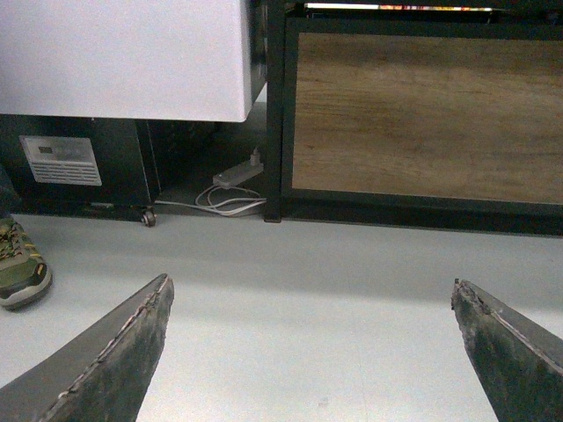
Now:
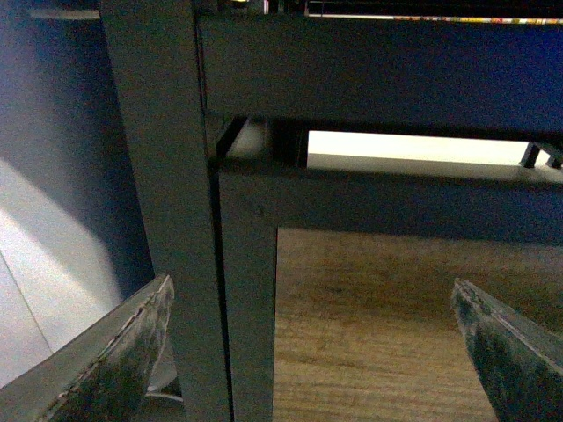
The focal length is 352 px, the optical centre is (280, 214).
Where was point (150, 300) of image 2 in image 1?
on the gripper
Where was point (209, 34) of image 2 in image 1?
moved
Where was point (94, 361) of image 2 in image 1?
on the gripper
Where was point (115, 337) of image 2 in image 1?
on the gripper
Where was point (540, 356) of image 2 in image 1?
on the gripper
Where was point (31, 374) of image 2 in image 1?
on the gripper
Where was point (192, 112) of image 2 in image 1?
moved
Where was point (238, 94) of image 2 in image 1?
moved
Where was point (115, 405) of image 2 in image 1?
on the gripper
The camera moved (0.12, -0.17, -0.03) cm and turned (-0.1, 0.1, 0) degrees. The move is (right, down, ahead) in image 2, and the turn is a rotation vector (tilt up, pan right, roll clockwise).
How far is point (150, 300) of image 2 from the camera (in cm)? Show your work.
Match in image 1: it moves with the camera, so can't triangulate
Estimated depth ≈ 8.5 cm
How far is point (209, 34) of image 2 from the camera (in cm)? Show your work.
Match in image 1: it moved, so can't triangulate
Estimated depth ≈ 13.8 cm
